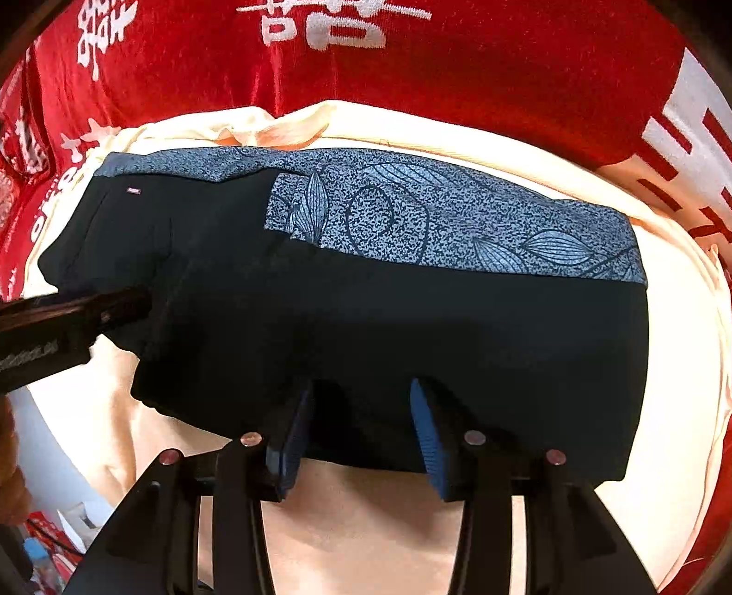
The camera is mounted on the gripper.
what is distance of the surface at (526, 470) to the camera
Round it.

0.06 meters from the camera.

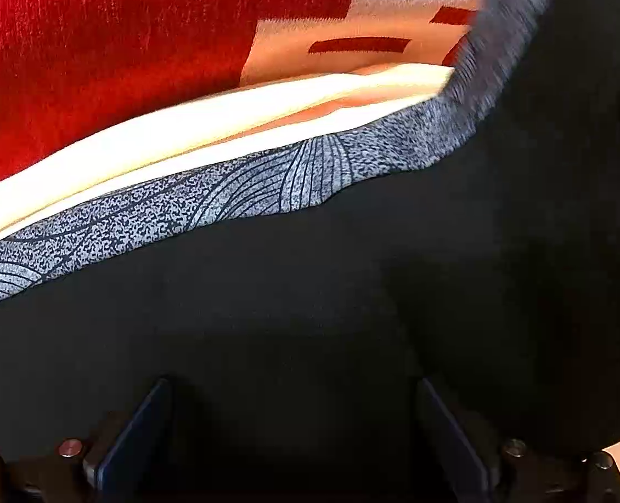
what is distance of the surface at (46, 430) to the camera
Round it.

0.08 meters from the camera.

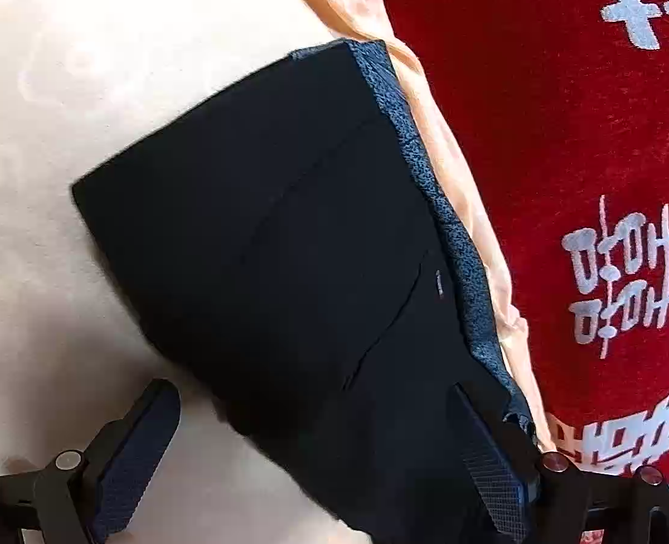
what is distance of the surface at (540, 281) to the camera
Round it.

0.35 meters from the camera.

